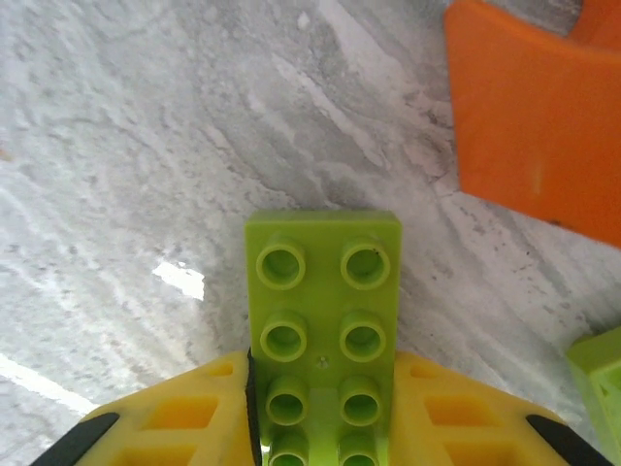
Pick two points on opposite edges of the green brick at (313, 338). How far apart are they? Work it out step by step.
Physical size: about 3.0 cm
Opposite edges: (251, 338), (395, 338)
Size in the image = 395 - 251 = 144 px
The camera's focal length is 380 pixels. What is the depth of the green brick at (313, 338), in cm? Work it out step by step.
Depth = focal length * physical size / size in the image = 380 * 3.0 / 144 = 7.9 cm
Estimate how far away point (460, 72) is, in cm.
7.4
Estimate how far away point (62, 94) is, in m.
0.082
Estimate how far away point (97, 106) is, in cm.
8.3
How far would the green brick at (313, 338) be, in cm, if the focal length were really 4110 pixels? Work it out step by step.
Depth = focal length * physical size / size in the image = 4110 * 3.0 / 144 = 85.6 cm
